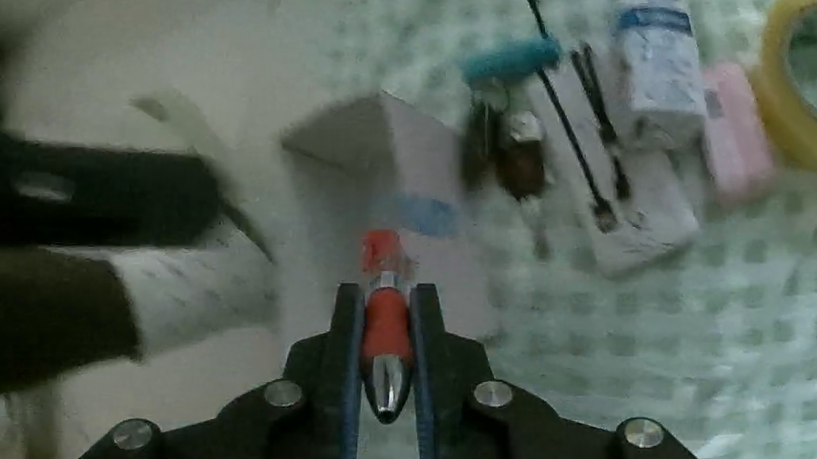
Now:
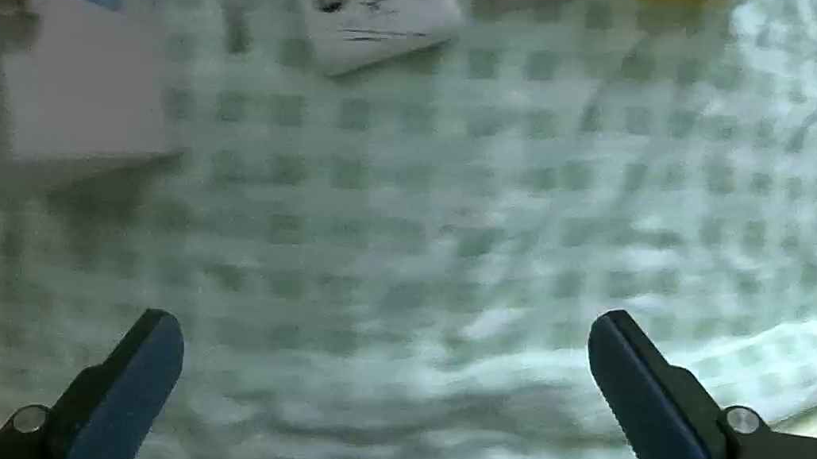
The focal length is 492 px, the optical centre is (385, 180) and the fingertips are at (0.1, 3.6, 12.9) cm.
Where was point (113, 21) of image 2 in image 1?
[455, 247]
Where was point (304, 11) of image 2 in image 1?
[587, 228]
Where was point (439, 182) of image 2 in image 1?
[684, 347]
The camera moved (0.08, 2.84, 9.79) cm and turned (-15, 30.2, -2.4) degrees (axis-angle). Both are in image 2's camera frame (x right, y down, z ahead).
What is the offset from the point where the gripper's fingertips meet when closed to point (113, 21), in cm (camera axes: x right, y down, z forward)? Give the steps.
In image 1: (455, 247)
Lens distortion: too large to triangulate
Depth by eye ≈ 17.5 cm
Right of the camera ≈ -11.4 cm
Down from the camera ≈ -6.7 cm
From the fingertips = (right, down, depth) - fingertips = (-11.4, -6.7, 17.5) - (0.1, 3.6, 12.9) = (-11.5, -10.3, 4.6) cm
Between the fingers? no
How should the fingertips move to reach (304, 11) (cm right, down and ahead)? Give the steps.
In image 1: (587, 228)
Lens distortion: too large to triangulate
Depth by eye ≈ 20.2 cm
Right of the camera ≈ -3.5 cm
Down from the camera ≈ -7.3 cm
From the fingertips = (right, down, depth) - fingertips = (-3.5, -7.3, 20.2) - (0.1, 3.6, 12.9) = (-3.6, -10.9, 7.3) cm
Between the fingers? no
